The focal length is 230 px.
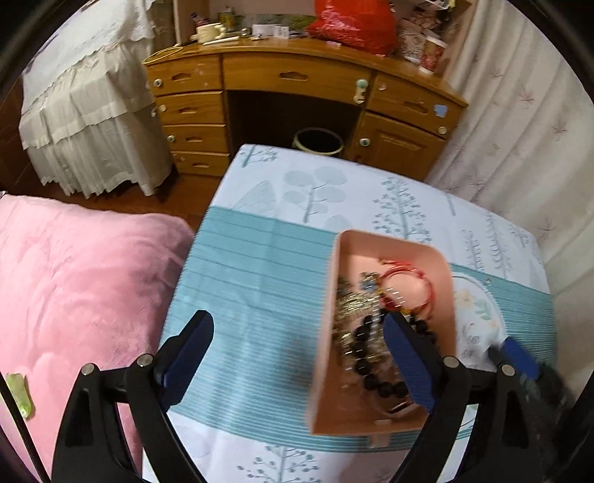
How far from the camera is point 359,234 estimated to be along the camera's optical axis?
0.212 metres

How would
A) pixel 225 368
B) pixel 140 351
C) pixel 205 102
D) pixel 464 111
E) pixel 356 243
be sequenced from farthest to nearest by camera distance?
pixel 205 102
pixel 464 111
pixel 140 351
pixel 356 243
pixel 225 368

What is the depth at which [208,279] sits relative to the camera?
0.724 ft

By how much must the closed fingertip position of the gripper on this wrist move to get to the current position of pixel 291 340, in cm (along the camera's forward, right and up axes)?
(7.0, -0.4, -4.7)

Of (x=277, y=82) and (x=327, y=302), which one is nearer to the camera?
(x=327, y=302)

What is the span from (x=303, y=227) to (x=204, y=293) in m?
0.131

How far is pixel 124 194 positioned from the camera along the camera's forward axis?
1040 millimetres

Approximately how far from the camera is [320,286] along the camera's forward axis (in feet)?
0.748

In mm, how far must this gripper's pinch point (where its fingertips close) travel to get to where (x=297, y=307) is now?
88

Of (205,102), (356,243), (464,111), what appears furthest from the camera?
(205,102)

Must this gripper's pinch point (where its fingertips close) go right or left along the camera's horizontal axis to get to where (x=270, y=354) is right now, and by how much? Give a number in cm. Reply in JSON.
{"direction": "left", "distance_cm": 2.3}

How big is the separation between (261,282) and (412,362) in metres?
0.171

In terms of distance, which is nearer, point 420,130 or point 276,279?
point 276,279

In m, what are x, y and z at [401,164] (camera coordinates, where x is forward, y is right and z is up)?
(0.798, 0.424, 0.351)

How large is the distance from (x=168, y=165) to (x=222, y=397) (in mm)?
1216

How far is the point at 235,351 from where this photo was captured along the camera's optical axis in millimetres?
191

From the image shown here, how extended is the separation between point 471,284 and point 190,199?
3.815 feet

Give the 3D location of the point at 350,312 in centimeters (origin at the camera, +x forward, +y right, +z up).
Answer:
(21.1, 5.3, -5.8)

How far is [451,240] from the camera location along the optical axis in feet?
0.894

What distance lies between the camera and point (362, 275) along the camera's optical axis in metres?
0.230

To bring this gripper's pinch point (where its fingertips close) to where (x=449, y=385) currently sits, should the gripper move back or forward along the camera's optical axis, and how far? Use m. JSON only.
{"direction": "back", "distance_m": 0.077}

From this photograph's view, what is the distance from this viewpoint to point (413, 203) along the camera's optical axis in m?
0.296

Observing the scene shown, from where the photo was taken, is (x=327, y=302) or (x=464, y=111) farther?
(x=464, y=111)

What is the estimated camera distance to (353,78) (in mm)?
546

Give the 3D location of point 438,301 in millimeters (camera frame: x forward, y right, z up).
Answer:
(205, 151, -52)

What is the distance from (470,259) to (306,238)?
0.243 meters

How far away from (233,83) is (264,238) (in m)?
0.703
